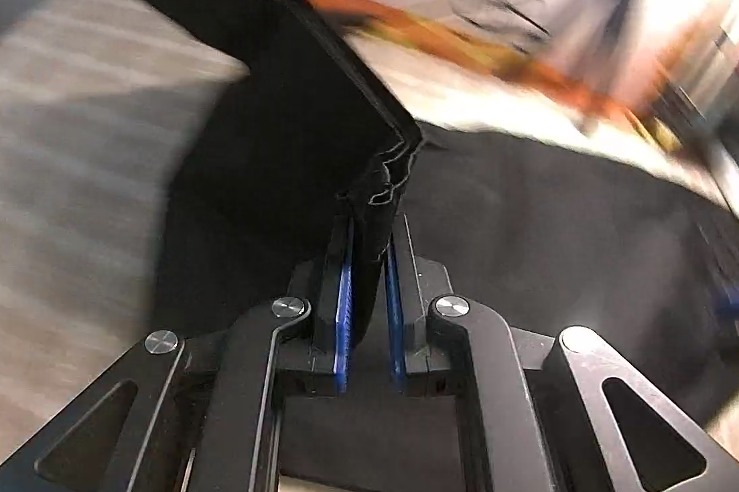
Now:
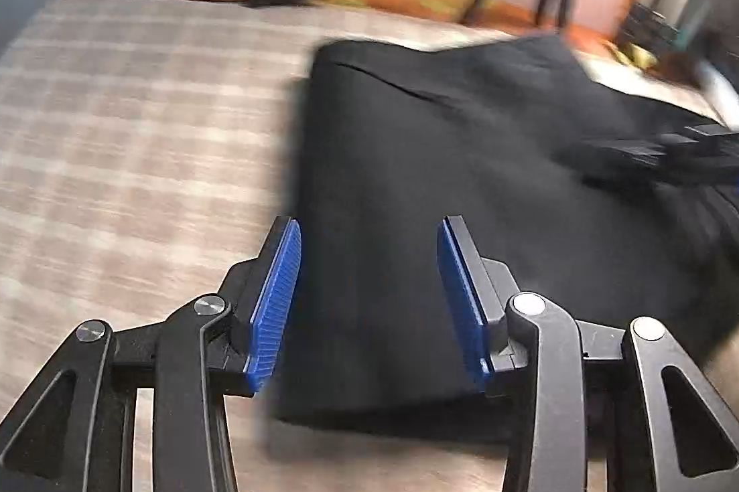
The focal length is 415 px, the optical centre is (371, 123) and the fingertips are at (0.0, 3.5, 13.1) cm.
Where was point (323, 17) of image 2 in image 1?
[366, 49]
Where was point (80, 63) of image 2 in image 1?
[108, 51]
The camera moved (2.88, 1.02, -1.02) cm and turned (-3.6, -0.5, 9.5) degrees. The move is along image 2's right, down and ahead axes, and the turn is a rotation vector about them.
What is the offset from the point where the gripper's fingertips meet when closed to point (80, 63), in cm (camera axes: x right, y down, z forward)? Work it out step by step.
In image 1: (108, 51)
Lens distortion: too large to triangulate
Estimated depth ~ 24.0 cm
Right of the camera ~ -20.7 cm
Down from the camera ~ -4.3 cm
From the fingertips = (right, down, depth) - fingertips = (-20.7, -4.3, 24.0) - (0.0, 3.5, 13.1) = (-20.7, -7.8, 10.9) cm
If I closed now, would that point be between the fingertips? no
